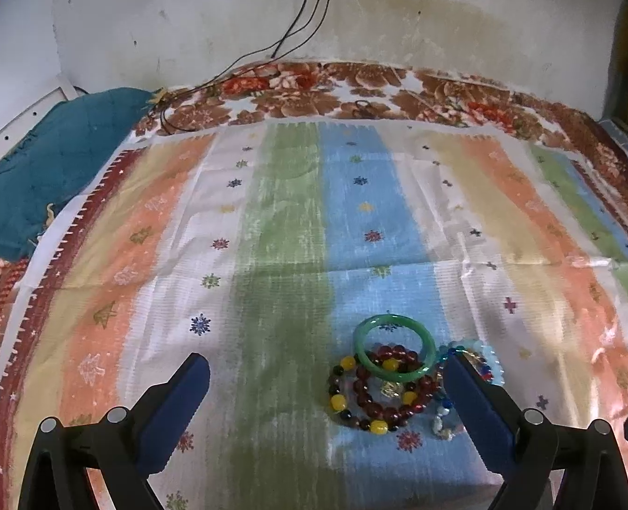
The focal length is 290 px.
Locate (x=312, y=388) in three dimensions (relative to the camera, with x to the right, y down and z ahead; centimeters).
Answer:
(-0.2, 11.3, 22.6)

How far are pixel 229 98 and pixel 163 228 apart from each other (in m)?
0.492

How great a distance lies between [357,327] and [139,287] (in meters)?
0.256

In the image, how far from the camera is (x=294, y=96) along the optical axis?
665mm

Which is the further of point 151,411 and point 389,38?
point 389,38

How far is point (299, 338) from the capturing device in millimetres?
260

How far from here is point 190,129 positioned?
1.989ft

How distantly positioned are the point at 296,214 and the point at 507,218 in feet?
1.035

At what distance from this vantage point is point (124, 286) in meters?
0.299

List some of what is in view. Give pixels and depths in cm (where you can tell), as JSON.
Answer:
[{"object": "teal pillow", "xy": [37, 179]}, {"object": "floral sheet", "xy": [368, 95], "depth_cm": 65.6}, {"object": "striped cloth", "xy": [275, 258], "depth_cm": 32.7}, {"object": "dark red bead bracelet", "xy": [396, 401]}, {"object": "green bangle", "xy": [395, 348]}]

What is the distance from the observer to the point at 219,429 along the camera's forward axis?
19.4 cm

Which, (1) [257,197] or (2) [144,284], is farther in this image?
(1) [257,197]

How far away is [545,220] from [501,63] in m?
0.689

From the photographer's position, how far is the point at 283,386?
8.92 inches

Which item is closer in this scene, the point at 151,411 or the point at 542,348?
the point at 151,411

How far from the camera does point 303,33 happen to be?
65.4 centimetres

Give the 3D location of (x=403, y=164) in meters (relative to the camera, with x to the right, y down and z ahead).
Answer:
(0.149, -0.154, 0.451)

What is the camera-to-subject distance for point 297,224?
14.25 inches
